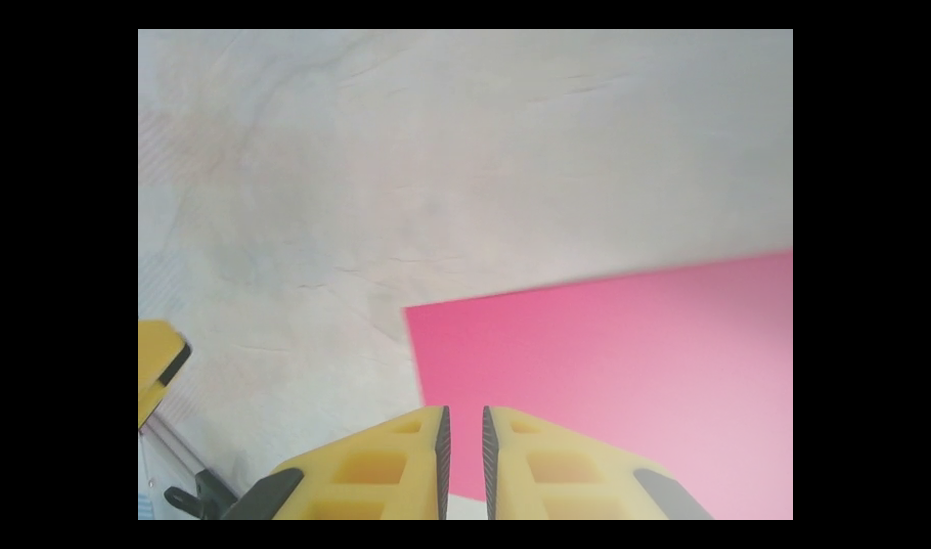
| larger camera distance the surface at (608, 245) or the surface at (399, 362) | surface at (399, 362) |
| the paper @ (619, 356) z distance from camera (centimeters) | 13.9 |
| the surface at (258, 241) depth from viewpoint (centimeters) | 27.2 |
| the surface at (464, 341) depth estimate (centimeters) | 17.9 |
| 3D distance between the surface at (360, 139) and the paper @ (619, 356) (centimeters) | 15.2 |
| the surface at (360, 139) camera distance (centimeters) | 19.7 |
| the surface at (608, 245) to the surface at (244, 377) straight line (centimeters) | 30.6 |
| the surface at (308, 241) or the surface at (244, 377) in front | surface at (308, 241) |
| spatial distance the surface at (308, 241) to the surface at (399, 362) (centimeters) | 9.3 |
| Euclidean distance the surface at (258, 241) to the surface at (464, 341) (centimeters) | 17.6 |
